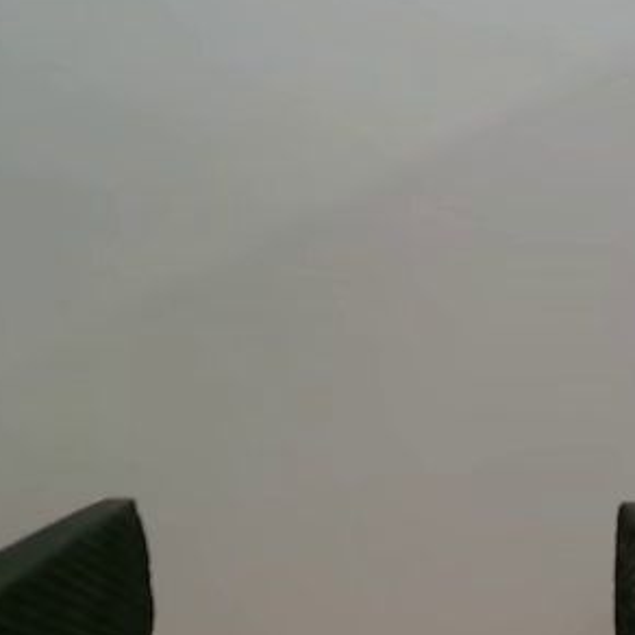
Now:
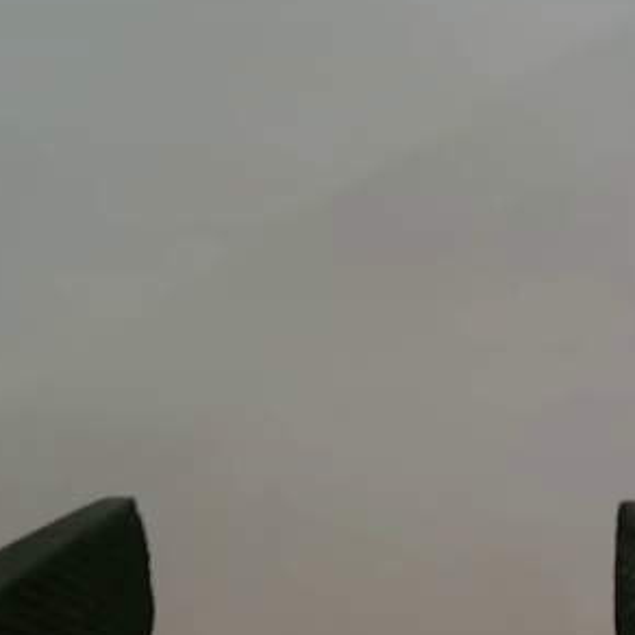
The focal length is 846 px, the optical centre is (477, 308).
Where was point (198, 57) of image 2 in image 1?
[177, 140]
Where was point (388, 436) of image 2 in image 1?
[271, 436]
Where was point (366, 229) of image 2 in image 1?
[276, 269]
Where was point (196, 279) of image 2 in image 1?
[144, 299]
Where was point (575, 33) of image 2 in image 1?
[427, 150]
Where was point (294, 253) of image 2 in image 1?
[221, 284]
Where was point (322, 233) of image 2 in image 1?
[244, 270]
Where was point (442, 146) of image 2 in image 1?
[335, 215]
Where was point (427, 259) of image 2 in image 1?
[316, 295]
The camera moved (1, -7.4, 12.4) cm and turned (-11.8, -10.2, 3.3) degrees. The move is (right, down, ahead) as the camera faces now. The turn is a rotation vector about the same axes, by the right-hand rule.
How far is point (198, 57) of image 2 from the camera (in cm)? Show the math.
In image 1: (177, 140)
Lens distortion: small
With the camera's turn undone = (177, 140) rotated by (11.8, 10.2, -3.3) degrees = (311, -25)
Parallax in x = 311 − 198 = 113 px
Pixels from centre = 311 − 477 = -166 px
Depth = (focal length × move right − pixels from centre × move ahead) ÷ parallax = (846 × 1 − (-166) × 12.4) ÷ 113 = (846 − (-2058.4)) ÷ 113 = 2904.4 ÷ 113 = 25.7 cm
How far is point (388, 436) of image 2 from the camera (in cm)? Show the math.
In image 1: (271, 436)
Lens distortion: small
With the camera's turn undone = (271, 436) rotated by (11.8, 10.2, -3.3) degrees = (430, 266)
Parallax in y = 266 − 436 = -170 px
Pixels from centre = 266 − 308 = -42 px
Depth = (focal length × move down − pixels from centre × move ahead) ÷ parallax = (846 × (-7.4) − (-42) × 12.4) ÷ (-170) = (-6260.4 − (-520.8)) ÷ (-170) = -5739.6 ÷ (-170) = 33.8 cm
